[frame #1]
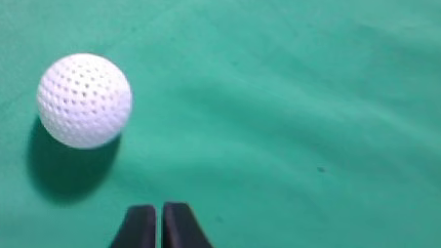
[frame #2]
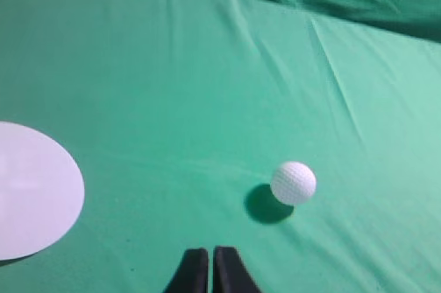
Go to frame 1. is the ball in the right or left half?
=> left
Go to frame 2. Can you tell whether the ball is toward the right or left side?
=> right
